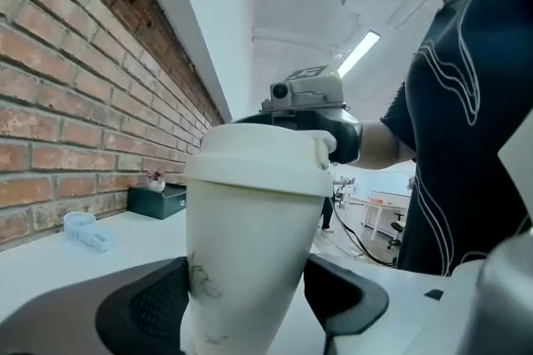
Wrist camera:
viewer distance to the lid at (x=241, y=154):
5.5cm
length (the lid at (x=241, y=154)):
5.8cm
